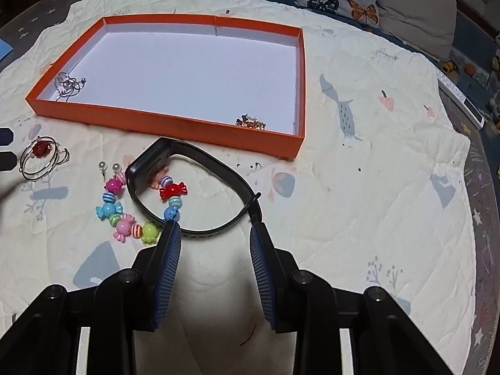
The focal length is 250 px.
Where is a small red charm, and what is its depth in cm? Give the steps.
Location: (172, 189)
Opposite edges: (159, 194), (186, 187)
Span in pixels = sqrt((186 - 159)**2 + (194 - 187)**2) = 28 px
Actual span ~ 2.1 cm
Depth = focal length * actual span / span in pixels = 250 * 2.1 / 28 = 18.8 cm
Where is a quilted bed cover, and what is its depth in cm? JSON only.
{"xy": [371, 202], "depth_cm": 18.6}
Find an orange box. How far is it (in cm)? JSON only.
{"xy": [204, 70], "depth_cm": 27.3}
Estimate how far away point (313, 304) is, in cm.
6.2
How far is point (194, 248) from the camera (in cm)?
16.9
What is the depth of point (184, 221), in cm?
18.1
